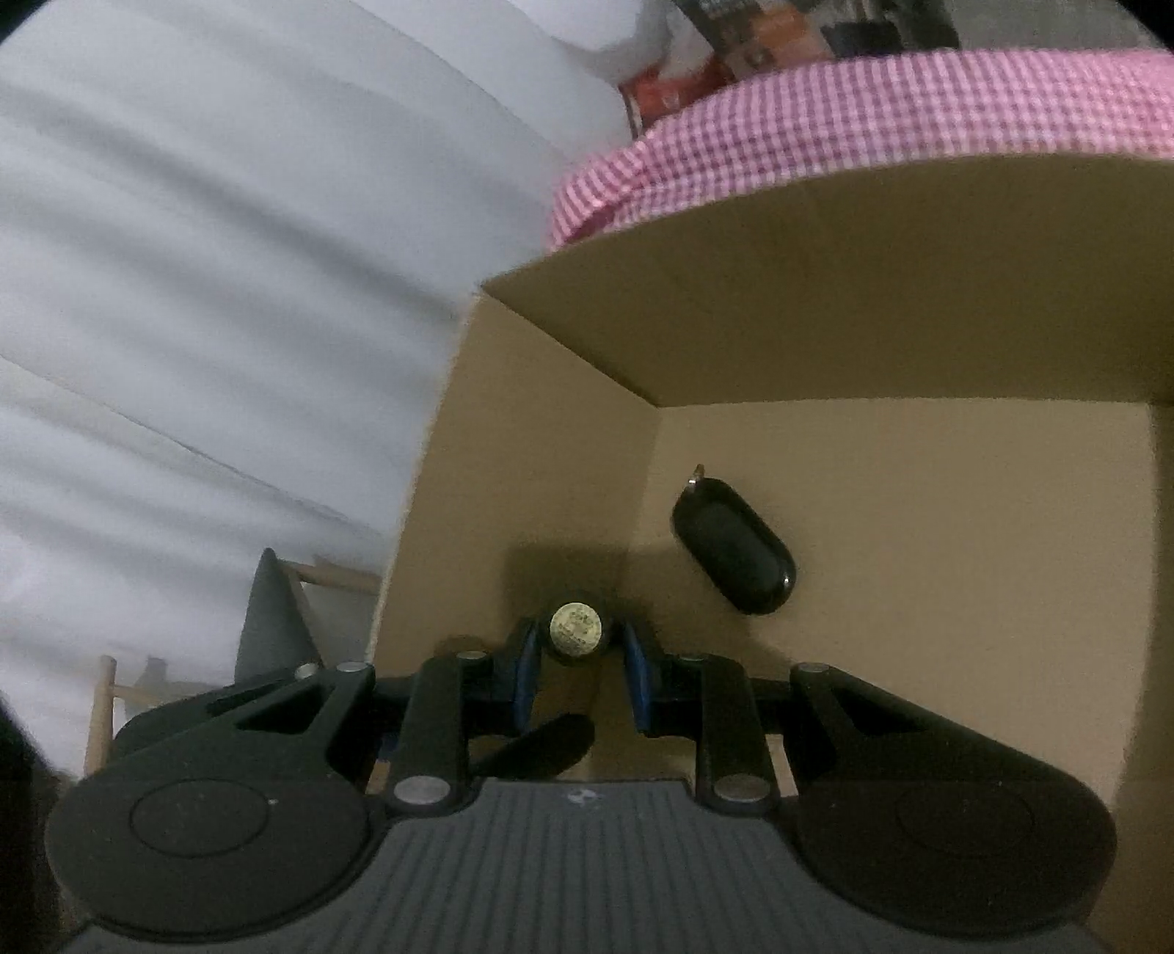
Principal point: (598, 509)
What is the position of the key fob expressed in the camera frame? Axes: x right, y down, z forward. Answer in centimetres.
(5.3, 1.6, 18.8)
